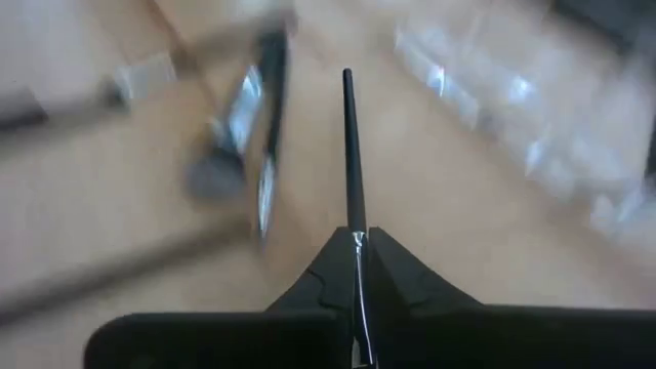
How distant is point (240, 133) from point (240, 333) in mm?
142

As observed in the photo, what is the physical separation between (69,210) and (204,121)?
7.0cm

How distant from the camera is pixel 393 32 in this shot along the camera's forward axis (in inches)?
10.77

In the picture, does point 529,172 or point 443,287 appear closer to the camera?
point 443,287

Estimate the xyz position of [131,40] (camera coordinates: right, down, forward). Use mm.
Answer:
(-116, -87, 198)

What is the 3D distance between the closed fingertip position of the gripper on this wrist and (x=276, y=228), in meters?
0.04

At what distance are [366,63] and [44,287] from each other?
8.35 inches

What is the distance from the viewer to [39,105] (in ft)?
0.50

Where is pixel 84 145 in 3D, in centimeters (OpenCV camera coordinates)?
(-10.5, -1.8, 14.4)

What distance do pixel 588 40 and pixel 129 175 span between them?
17.23 inches

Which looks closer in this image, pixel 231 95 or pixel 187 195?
pixel 187 195

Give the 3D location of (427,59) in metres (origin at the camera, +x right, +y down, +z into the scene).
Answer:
(0.078, -0.097, 0.255)

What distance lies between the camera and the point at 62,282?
0.11 metres

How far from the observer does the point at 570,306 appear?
14.5 cm

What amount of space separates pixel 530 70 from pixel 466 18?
87mm

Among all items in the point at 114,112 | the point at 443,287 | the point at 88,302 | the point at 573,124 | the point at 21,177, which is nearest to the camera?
the point at 443,287

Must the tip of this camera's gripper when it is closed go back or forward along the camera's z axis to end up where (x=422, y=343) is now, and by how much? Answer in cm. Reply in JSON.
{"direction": "back", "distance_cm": 5.4}

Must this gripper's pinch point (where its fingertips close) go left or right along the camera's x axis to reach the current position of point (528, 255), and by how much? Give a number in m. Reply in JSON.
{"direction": "right", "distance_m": 0.084}

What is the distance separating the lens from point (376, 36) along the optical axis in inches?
10.39

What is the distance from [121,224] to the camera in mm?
125

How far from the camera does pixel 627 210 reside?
0.19 metres

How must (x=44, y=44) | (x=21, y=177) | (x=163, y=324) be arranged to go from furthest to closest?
(x=44, y=44) > (x=21, y=177) > (x=163, y=324)

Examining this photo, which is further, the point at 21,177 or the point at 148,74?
the point at 148,74

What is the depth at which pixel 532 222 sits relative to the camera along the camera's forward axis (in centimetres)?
16.8

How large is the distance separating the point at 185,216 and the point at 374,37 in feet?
0.68

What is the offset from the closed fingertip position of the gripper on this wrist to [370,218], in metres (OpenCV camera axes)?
(0.010, -0.004, 0.040)

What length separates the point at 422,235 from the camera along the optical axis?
150 millimetres
